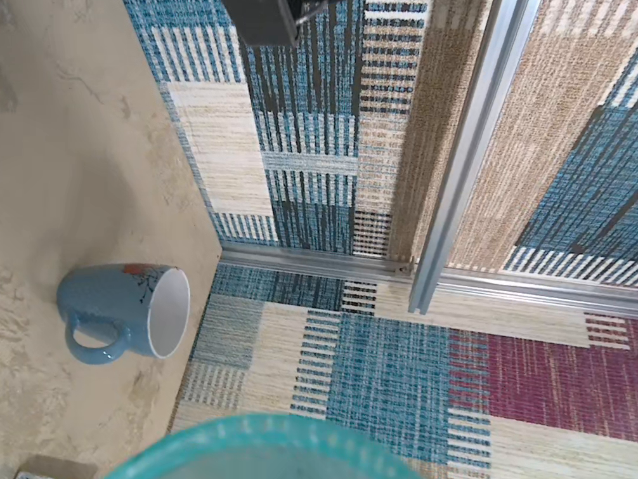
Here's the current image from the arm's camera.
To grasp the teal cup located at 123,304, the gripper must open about 7.4 cm.
